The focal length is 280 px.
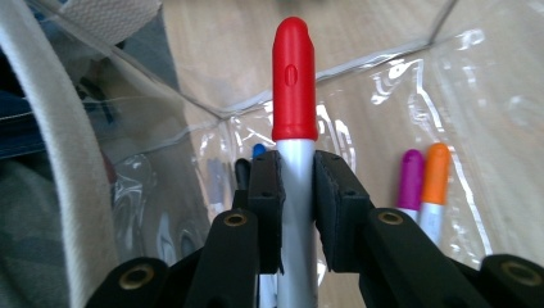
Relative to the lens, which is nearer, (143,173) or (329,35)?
(329,35)

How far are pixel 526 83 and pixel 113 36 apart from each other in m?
0.283

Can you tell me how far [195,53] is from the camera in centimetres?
28.8

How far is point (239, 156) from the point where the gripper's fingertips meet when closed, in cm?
15.5

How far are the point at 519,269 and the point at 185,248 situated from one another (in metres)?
0.259

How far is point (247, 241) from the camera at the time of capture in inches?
2.47

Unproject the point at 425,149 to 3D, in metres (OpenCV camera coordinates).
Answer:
(0.125, -0.004, 0.226)

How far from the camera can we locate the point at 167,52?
0.297 meters

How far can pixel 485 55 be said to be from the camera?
0.225 meters

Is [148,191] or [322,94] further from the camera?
[148,191]

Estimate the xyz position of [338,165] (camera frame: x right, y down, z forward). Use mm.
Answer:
(22, 4, 91)

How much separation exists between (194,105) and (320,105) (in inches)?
4.92

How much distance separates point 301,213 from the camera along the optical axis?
94mm

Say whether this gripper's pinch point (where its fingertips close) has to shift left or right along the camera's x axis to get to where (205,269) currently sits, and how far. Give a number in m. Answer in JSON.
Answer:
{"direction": "left", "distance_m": 0.022}

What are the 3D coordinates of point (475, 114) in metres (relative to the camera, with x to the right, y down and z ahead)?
(0.163, -0.031, 0.221)

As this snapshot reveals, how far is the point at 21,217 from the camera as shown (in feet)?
0.784

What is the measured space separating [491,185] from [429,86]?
0.298ft

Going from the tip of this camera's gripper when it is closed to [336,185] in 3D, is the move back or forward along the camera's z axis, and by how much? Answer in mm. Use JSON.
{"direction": "back", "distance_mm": 34}

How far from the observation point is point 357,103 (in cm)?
24.4

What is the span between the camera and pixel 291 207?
0.095m

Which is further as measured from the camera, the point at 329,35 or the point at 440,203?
the point at 329,35

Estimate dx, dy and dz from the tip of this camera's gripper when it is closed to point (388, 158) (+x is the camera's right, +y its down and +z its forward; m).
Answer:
(0.089, -0.003, 0.120)

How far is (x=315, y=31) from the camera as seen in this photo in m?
0.262

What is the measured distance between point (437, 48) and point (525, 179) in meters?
0.123

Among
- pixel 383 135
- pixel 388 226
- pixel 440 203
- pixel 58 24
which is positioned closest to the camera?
pixel 388 226

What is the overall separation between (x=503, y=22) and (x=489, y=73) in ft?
0.145

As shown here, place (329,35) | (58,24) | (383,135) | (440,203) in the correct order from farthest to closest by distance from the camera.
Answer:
(329,35), (383,135), (440,203), (58,24)
